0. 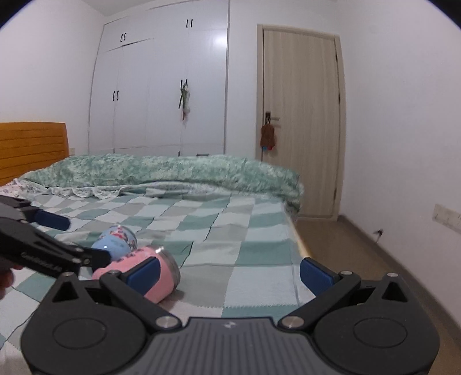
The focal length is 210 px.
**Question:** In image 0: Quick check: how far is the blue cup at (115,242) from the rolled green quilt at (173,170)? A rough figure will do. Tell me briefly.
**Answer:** roughly 27 in

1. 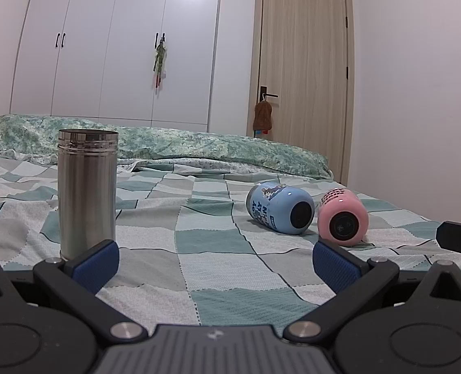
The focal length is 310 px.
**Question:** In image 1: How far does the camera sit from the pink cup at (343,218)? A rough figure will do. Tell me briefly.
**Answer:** 17 in from the camera.

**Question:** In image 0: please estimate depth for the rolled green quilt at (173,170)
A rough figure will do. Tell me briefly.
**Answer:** Maybe 37 in.

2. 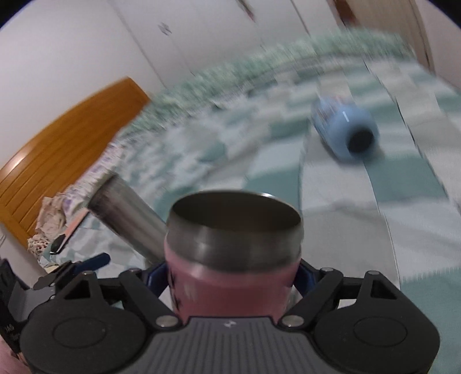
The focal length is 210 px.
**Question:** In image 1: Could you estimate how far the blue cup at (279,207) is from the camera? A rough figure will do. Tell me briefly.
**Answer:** Depth: 19 in.

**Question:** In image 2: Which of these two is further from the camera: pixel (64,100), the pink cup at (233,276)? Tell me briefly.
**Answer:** Pixel (64,100), I'd say.

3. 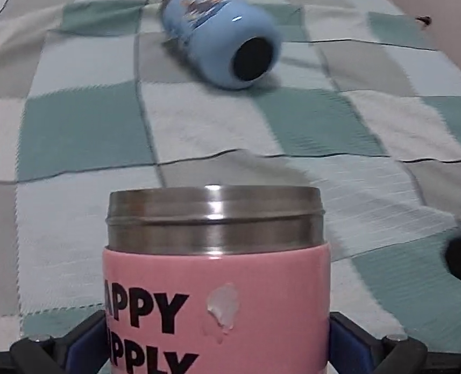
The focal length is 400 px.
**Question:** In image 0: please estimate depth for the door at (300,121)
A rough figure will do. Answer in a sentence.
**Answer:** I'd say 75 in.

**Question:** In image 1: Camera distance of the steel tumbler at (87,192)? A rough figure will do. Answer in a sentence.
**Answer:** The depth is 10 in.

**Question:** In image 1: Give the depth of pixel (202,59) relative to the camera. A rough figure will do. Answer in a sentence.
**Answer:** It's roughly 87 in from the lens.

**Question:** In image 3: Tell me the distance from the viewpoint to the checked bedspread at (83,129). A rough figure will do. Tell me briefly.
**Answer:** 12 in.

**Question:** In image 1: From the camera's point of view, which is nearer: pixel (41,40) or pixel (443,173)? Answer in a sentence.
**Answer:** The nearer one is pixel (443,173).

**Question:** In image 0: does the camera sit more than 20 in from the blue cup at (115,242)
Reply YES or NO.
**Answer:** NO

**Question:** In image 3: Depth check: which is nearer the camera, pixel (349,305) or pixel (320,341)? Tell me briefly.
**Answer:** Going with pixel (320,341).

